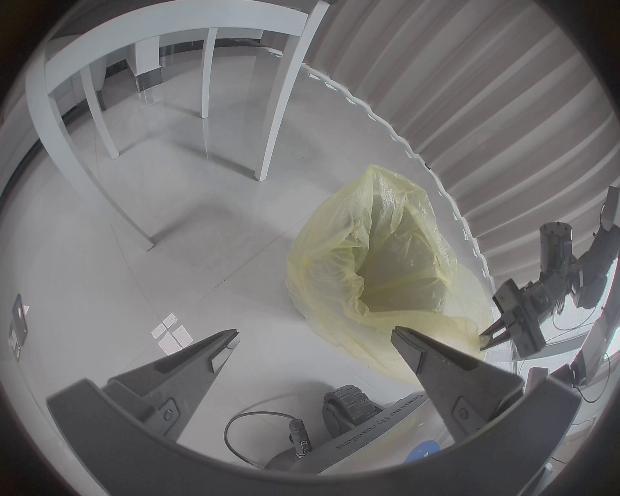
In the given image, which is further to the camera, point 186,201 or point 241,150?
point 241,150

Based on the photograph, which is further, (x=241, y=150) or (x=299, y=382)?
(x=241, y=150)

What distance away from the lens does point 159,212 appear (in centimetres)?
31.4

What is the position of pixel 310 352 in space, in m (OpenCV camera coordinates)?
(0.002, 0.238, 0.346)

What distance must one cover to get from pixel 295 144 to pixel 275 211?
31.5 centimetres

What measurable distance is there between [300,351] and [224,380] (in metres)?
0.176

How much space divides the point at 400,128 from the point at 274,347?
141.0 cm

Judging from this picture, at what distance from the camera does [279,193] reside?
0.459 metres

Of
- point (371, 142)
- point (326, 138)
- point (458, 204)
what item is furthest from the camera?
point (458, 204)

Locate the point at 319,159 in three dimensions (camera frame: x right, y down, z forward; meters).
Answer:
(0.037, -0.330, 0.573)

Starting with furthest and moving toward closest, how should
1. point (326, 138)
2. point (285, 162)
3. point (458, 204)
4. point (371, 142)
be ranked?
point (458, 204), point (371, 142), point (326, 138), point (285, 162)

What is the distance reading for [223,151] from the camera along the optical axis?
437 mm

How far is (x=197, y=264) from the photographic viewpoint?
32.0 centimetres

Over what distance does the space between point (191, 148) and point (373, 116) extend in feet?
3.984

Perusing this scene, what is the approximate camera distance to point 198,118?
44.0 cm

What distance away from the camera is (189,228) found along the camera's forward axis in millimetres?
336

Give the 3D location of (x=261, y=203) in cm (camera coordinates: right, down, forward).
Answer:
(-12.6, -11.8, 42.7)

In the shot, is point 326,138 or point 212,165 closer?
point 212,165

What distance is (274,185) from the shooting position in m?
0.463

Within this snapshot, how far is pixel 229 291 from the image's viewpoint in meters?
0.329

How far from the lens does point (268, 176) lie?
46.4 cm

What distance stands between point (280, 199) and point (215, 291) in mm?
289

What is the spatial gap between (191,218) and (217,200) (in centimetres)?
8.0
